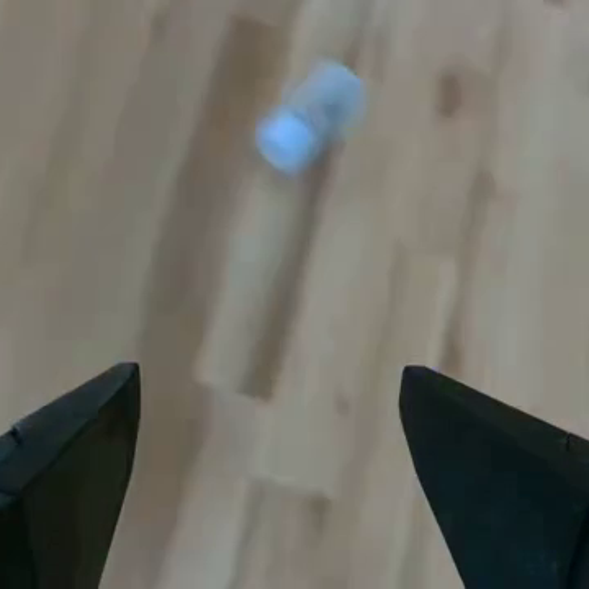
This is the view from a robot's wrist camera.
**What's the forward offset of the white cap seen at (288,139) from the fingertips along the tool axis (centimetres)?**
Approximately 21 centimetres.

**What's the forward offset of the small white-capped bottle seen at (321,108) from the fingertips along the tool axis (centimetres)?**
Approximately 22 centimetres.

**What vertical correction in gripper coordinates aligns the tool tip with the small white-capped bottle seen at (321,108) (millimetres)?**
The gripper should go 54 millimetres up.

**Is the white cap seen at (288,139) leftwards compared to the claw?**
Nope.

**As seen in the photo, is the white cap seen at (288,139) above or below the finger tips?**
The white cap seen at (288,139) appears above the finger tips in the photo.

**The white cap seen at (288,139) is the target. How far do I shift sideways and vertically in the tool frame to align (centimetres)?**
Go 2 centimetres to the right and 4 centimetres up.

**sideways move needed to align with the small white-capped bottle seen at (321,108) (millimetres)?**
39 millimetres to the right, more or less.

